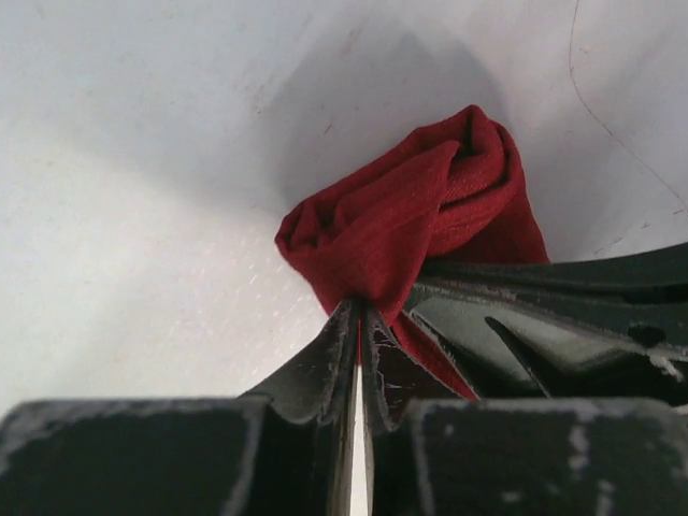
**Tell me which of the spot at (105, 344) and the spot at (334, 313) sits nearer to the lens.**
the spot at (334, 313)

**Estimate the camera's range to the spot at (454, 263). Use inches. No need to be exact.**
6 inches

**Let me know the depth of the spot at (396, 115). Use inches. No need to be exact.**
6 inches

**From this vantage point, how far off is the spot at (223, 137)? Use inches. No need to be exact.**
5 inches

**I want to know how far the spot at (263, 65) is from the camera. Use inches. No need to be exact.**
5 inches

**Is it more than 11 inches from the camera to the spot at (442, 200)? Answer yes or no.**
no

